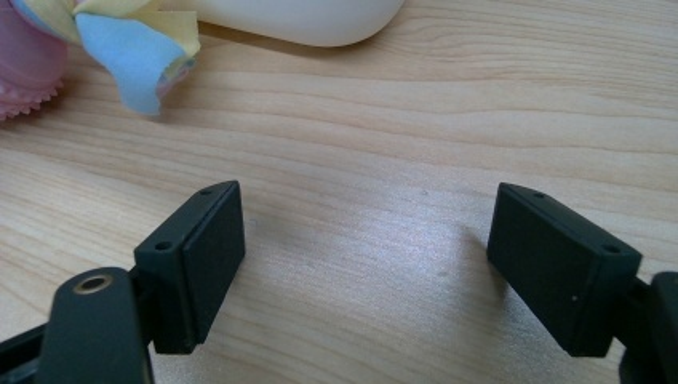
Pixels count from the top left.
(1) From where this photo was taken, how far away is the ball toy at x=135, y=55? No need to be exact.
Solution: ~104 mm.
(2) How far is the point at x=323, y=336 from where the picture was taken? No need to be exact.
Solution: ~92 mm.
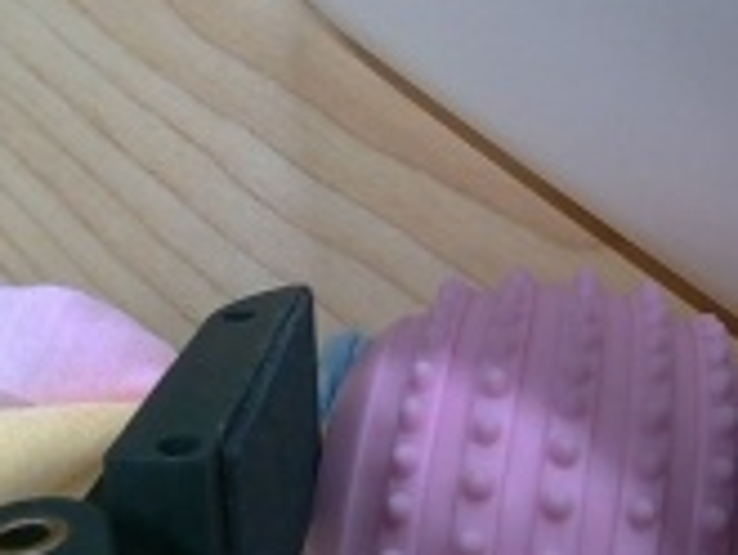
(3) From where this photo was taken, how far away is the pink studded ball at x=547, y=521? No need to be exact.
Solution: ~87 mm.
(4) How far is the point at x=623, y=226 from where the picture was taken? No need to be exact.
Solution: ~148 mm.
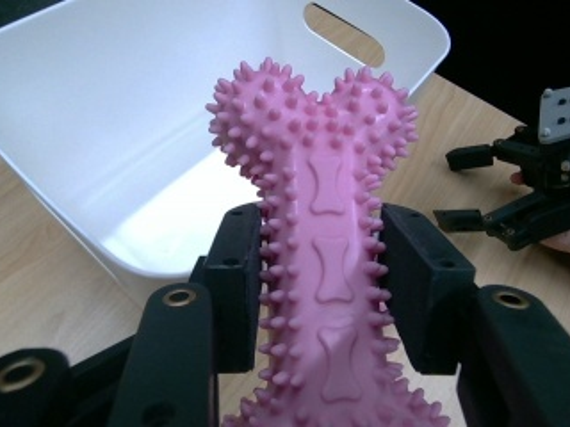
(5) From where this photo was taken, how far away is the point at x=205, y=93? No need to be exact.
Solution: ~359 mm.
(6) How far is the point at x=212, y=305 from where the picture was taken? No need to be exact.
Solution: ~75 mm.
